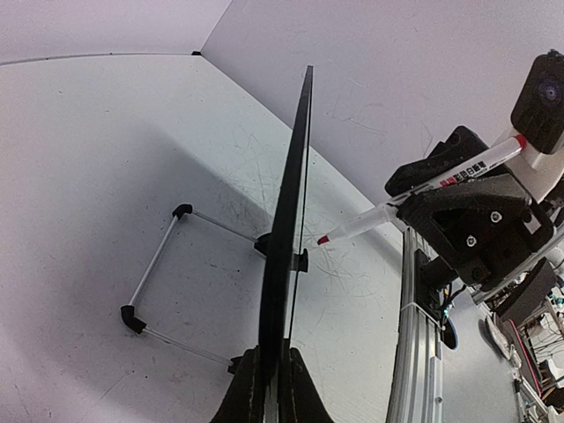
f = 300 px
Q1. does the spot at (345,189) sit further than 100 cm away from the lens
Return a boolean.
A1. false

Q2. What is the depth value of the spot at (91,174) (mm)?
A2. 283 mm

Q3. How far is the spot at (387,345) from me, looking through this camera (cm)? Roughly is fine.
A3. 38 cm

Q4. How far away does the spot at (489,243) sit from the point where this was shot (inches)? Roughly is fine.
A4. 6 in

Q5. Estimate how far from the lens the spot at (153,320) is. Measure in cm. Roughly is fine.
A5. 23 cm

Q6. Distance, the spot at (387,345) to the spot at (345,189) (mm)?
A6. 362 mm

